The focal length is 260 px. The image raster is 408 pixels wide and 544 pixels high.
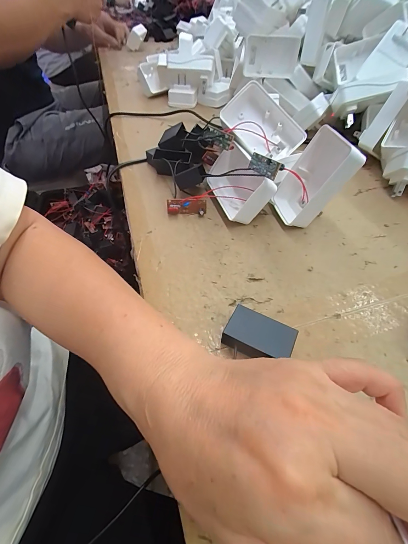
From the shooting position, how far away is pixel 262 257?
0.854 ft

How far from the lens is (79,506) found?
0.288 metres

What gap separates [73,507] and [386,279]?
40.2 cm

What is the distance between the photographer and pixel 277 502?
0.078 meters

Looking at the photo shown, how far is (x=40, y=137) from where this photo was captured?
807 millimetres

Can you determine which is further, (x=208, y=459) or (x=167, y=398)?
(x=167, y=398)

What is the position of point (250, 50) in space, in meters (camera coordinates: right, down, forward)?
(0.083, -0.393, 0.466)

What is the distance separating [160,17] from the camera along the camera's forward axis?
0.970 metres

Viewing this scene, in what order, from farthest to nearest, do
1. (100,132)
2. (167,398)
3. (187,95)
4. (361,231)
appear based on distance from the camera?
(100,132)
(187,95)
(361,231)
(167,398)

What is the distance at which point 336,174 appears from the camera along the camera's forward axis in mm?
240

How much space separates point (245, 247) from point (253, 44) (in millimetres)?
406

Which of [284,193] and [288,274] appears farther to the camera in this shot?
[284,193]

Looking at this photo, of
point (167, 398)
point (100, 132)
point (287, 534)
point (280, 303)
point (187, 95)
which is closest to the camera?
point (287, 534)

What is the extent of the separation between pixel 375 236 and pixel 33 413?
0.389 m

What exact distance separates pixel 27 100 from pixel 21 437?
930mm

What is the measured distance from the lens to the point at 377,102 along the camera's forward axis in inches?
14.88

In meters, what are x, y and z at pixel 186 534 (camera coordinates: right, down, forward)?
(-0.009, 0.136, 0.135)

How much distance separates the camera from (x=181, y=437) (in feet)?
0.356

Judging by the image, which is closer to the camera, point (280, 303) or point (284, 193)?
point (280, 303)

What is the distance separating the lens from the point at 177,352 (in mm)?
146

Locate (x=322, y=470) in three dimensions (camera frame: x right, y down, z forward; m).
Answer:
(0.037, 0.061, 0.081)

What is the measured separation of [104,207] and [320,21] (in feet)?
1.955

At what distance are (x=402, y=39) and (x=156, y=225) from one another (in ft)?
1.392
